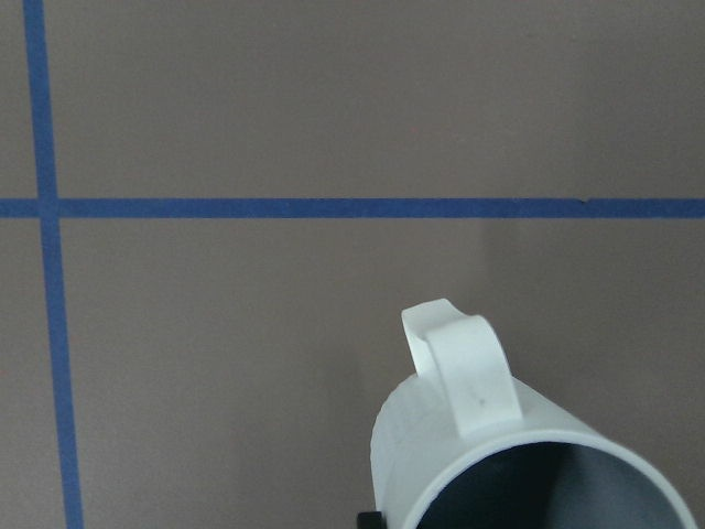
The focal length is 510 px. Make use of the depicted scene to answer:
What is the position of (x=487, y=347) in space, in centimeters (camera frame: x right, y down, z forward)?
(4.2, 2.5, 15.9)

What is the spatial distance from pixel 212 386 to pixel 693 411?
253 millimetres

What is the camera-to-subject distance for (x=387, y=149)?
9.90 inches

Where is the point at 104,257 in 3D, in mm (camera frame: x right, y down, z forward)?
(-128, -5, 262)

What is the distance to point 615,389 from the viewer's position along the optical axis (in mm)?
266

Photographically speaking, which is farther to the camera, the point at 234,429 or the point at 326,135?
the point at 234,429

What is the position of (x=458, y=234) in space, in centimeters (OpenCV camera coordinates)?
(5.3, -1.7, 25.6)

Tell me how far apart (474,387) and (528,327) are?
0.12 m

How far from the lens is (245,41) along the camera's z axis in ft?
0.81

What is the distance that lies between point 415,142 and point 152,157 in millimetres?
131

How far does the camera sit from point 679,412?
0.875 ft

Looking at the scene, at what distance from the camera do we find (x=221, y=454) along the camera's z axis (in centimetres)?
27.6

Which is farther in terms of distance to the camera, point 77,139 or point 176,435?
point 176,435

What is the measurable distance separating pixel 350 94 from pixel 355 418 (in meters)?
0.17

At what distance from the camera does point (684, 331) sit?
0.855 feet

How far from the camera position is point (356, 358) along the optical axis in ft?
0.88

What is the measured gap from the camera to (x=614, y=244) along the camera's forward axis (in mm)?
255

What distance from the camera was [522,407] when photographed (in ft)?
0.57

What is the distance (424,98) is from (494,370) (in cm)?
14.5

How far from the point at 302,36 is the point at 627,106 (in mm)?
159

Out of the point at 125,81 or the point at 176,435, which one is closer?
the point at 125,81
